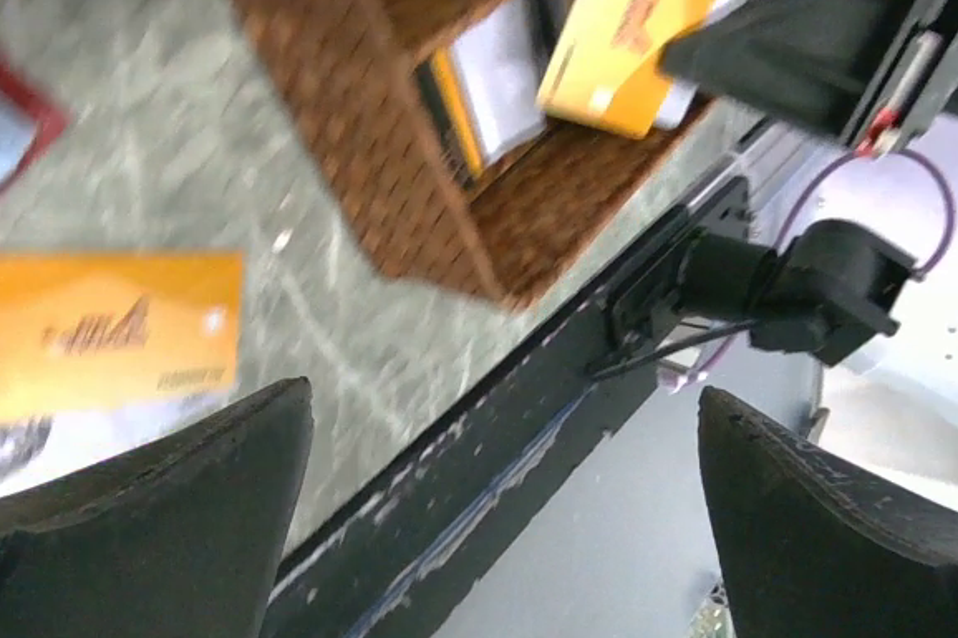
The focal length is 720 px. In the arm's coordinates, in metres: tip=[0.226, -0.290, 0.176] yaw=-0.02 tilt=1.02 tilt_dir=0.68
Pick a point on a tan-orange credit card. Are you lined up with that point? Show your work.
Tan-orange credit card: at (106, 330)
Spot straight below the gripper: (147, 272)
Gap right in the image: about -0.015 m
Gap up in the image: about -0.017 m
Image right, in the arm's axes = (cos(yaw), sin(yaw)) = (cos(-0.02), sin(-0.02)) = (1.000, -0.020)
Image up, in the arm's axes = (-sin(yaw), cos(yaw)) = (0.020, 1.000)
Move = gap right * image right + gap up * image up = -0.015 * (1.000, -0.020) + (-0.017) * (0.020, 1.000) = (-0.015, -0.017) m
Goal = tip + move = (0.226, -0.290) + (-0.015, -0.017) = (0.211, -0.307) m
Distance to move = sqrt((-0.015)^2 + (-0.017)^2) = 0.023 m
Lined up (within 0.02 m)? 0.023 >= 0.02, so no
